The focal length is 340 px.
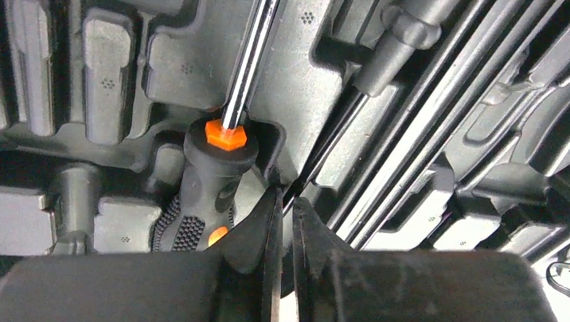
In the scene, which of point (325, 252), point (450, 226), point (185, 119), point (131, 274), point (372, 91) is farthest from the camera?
point (450, 226)

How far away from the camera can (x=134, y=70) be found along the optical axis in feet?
0.32

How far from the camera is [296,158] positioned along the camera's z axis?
0.13 meters

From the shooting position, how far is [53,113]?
100 mm

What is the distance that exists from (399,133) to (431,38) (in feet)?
0.13

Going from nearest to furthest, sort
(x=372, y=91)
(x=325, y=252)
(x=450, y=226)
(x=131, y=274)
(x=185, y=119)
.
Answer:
(x=131, y=274) → (x=325, y=252) → (x=372, y=91) → (x=185, y=119) → (x=450, y=226)

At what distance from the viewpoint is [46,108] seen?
0.320ft

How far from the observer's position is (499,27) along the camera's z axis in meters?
0.10

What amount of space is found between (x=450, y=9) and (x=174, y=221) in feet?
0.38

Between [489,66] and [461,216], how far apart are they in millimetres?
96

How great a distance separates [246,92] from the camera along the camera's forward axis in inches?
4.12

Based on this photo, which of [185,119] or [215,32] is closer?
[215,32]

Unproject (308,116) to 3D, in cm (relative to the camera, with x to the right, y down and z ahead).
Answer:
(0.8, -1.5, 11.5)

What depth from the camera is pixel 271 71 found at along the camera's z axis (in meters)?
0.10

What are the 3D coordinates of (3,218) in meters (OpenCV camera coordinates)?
(-0.098, 0.020, 0.122)

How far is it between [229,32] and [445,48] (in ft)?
0.21

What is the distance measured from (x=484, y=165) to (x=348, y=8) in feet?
0.38

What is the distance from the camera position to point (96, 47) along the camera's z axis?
3.46 inches

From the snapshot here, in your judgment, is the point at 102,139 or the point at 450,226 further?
the point at 450,226

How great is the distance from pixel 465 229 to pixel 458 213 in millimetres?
12

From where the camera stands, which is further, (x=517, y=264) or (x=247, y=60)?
(x=247, y=60)

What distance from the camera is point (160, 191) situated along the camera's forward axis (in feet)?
0.44

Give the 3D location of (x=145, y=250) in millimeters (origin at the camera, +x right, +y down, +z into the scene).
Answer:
(-59, 38, 146)
